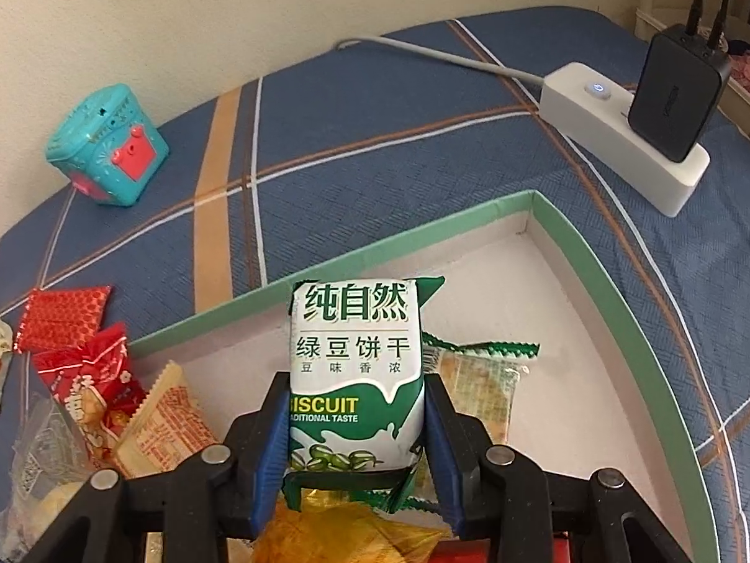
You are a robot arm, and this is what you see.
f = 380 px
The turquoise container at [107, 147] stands 0.080 metres high.
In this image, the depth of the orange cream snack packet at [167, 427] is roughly 0.133 metres.
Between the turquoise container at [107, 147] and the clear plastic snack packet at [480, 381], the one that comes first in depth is the clear plastic snack packet.
